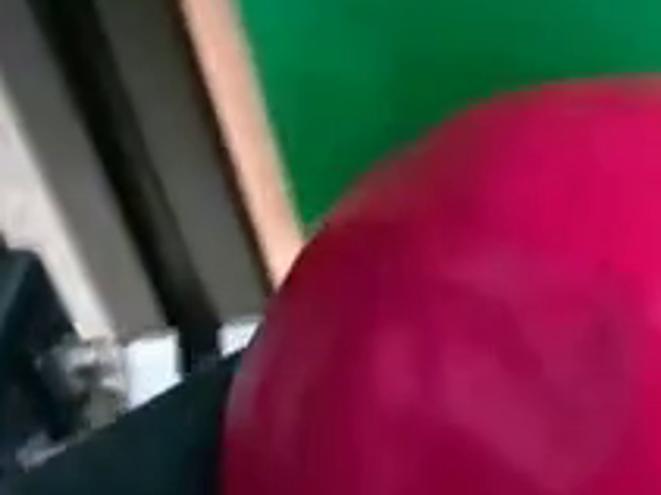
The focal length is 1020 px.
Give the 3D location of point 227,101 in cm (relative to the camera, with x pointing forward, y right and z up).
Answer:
(11.5, -1.1, 1.6)

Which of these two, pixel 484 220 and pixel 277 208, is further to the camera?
pixel 277 208

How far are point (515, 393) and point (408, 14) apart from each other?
0.054m

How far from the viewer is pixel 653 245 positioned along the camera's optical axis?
0.218 feet

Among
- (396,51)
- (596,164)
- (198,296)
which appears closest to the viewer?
(596,164)

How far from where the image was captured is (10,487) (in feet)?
0.259

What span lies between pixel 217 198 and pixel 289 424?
5.2cm

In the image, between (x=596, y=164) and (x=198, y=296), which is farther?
(x=198, y=296)

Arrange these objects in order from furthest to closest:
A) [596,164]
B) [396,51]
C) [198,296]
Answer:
[198,296] > [396,51] > [596,164]

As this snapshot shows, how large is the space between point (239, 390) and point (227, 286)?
0.158ft

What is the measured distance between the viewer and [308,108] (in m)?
0.117

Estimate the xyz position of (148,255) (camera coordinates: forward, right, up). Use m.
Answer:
(0.132, -0.021, -0.001)

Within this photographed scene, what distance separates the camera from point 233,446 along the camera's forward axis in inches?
3.35

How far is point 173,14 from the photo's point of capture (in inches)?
4.45

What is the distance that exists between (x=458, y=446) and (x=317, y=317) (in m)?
0.016

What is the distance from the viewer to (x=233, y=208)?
0.127m

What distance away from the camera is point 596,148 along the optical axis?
0.073 metres

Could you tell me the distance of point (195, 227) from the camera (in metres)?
0.129

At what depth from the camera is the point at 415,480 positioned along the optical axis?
0.071 metres

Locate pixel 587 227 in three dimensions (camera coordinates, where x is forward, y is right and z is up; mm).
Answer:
(69, 18, 1)

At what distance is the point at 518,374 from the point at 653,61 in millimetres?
57

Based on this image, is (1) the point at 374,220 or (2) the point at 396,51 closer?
(1) the point at 374,220
